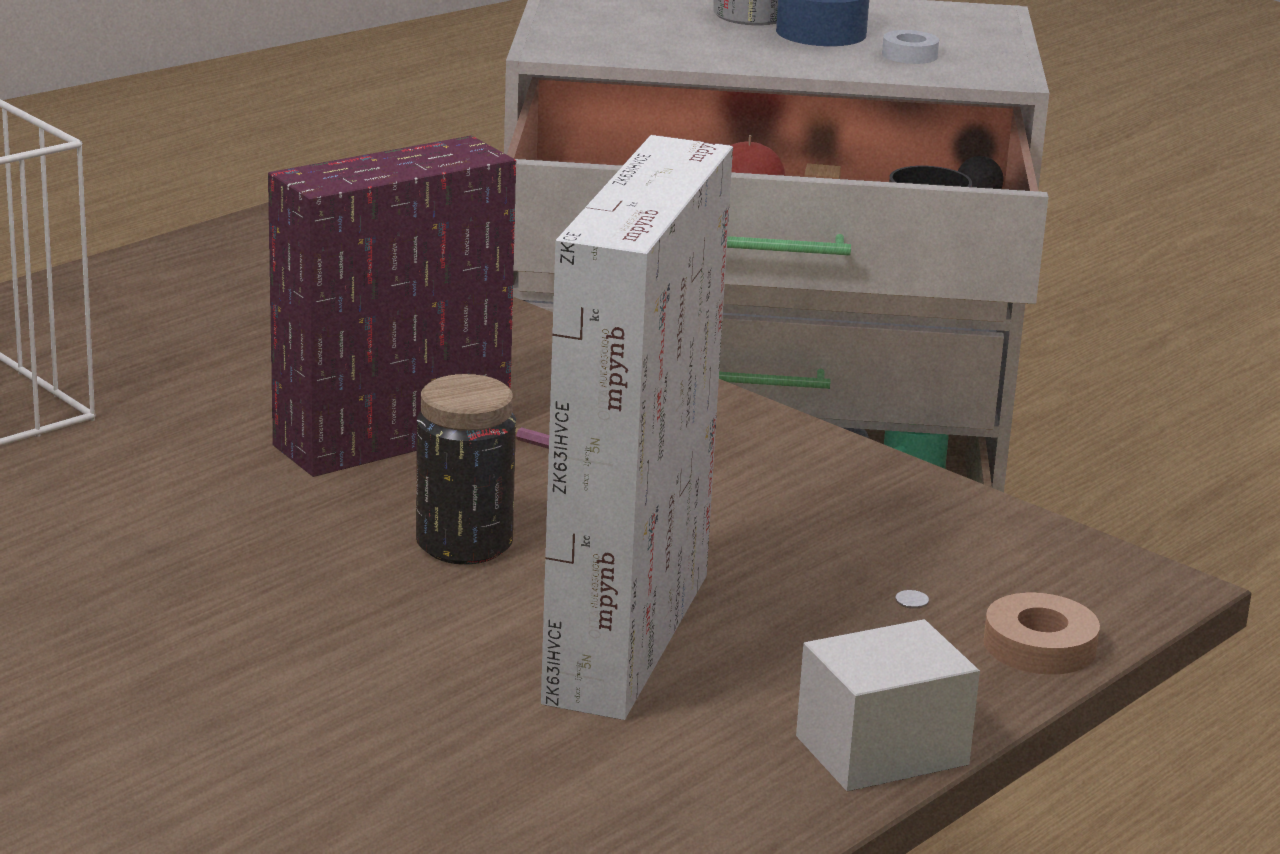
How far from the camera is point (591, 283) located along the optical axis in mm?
1460

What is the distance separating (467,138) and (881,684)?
58.3cm

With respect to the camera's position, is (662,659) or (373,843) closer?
(373,843)

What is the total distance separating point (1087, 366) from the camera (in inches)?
145.09

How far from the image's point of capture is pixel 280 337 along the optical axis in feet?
6.032

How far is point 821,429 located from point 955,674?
1.538 feet

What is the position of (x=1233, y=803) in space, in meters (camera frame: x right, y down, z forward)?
(0.605, 0.384, 2.686)

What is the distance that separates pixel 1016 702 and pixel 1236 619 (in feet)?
0.728

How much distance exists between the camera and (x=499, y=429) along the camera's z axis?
1.705m

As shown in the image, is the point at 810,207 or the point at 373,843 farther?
the point at 810,207

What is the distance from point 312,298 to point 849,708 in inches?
20.25

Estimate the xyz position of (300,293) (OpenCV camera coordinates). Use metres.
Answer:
(-0.232, -0.091, 1.798)

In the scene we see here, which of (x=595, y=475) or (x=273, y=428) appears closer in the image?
(x=595, y=475)

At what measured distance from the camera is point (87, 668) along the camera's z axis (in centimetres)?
159.8

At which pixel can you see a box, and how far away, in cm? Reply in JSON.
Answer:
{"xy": [887, 704], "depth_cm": 149.5}

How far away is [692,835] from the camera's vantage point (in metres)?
1.464

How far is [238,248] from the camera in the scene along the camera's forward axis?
7.318 ft

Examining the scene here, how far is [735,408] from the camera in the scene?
1981 mm
